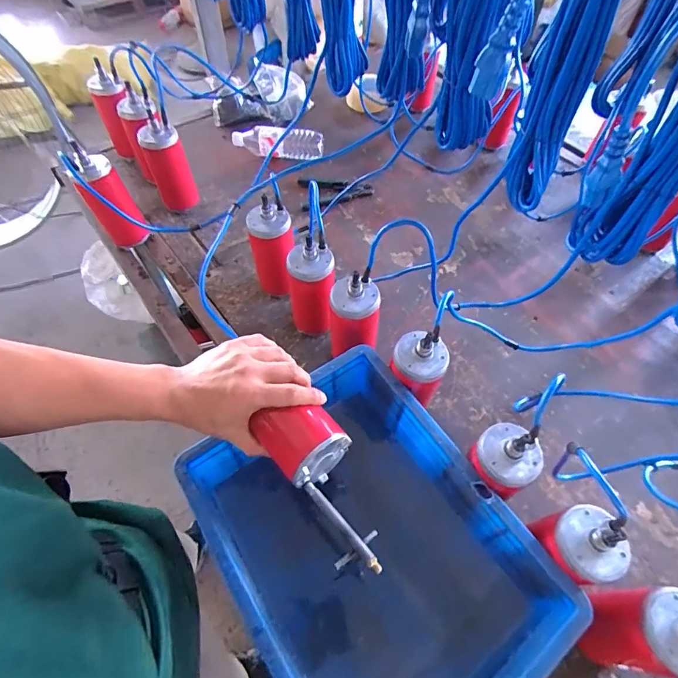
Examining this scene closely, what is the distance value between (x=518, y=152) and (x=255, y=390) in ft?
1.311

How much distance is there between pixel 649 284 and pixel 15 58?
1708 millimetres

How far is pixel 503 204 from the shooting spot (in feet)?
3.187

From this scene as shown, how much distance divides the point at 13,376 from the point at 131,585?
22.4 centimetres

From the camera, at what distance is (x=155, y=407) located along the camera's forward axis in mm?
436

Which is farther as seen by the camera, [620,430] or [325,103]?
[325,103]

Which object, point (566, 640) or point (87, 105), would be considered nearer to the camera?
point (566, 640)

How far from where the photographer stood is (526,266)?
0.847m

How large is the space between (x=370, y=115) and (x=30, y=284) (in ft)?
4.526

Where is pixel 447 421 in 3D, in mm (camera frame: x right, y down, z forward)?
(184, 139, 700)

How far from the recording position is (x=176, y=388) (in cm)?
43.9

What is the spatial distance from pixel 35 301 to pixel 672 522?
6.446 feet

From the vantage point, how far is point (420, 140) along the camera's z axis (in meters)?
1.084

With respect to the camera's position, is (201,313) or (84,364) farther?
(201,313)

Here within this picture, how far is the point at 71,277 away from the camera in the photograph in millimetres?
1599

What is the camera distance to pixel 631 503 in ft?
2.032

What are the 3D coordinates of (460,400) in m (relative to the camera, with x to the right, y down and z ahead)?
(0.206, 0.105, 0.703)

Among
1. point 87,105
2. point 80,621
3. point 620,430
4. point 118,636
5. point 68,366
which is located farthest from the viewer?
point 87,105

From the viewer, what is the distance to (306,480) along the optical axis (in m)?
0.449

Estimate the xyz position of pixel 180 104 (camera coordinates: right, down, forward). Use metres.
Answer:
(-0.409, -0.608, 1.074)

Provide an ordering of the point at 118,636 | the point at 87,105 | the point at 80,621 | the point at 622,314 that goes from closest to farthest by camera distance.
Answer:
1. the point at 80,621
2. the point at 118,636
3. the point at 622,314
4. the point at 87,105

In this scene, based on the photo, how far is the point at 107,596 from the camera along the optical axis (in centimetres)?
34.6

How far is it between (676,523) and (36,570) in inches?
30.34
